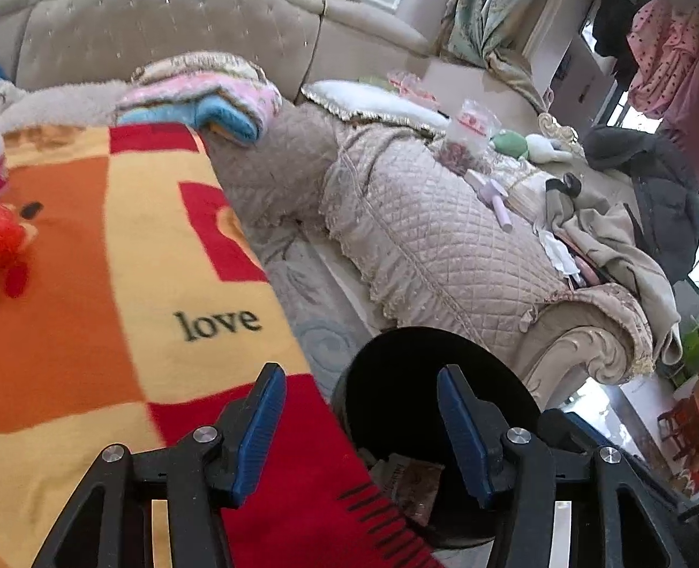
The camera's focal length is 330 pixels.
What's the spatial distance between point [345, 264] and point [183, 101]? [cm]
Roughly 74.5 cm.
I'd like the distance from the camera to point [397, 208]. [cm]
Roughly 91.6 cm.
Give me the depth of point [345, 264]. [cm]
Roughly 112.3 cm.
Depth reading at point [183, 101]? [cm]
Roughly 73.7 cm.
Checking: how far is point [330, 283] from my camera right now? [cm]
Roughly 107.1 cm.
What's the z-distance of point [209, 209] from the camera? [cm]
Roughly 29.9 cm.
